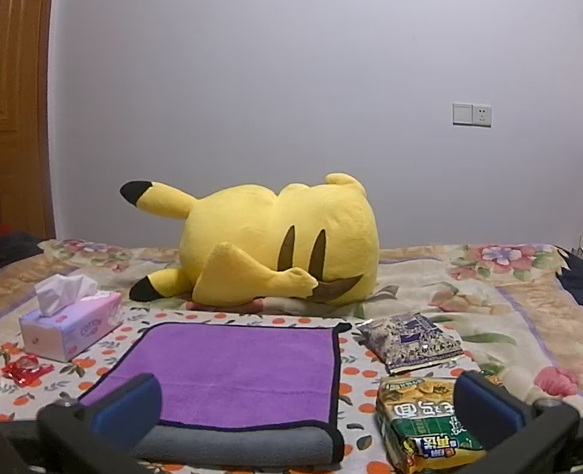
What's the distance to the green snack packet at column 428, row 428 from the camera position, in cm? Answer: Estimated at 35.7 cm.
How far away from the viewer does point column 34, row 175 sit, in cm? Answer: I'd estimate 188.7 cm.
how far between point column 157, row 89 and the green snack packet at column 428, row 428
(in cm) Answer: Approximately 190.4 cm.
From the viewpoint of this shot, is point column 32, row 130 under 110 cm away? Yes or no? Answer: No
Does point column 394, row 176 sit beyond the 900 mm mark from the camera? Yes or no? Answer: Yes
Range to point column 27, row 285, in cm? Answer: Point column 27, row 285 sits about 84.7 cm away.
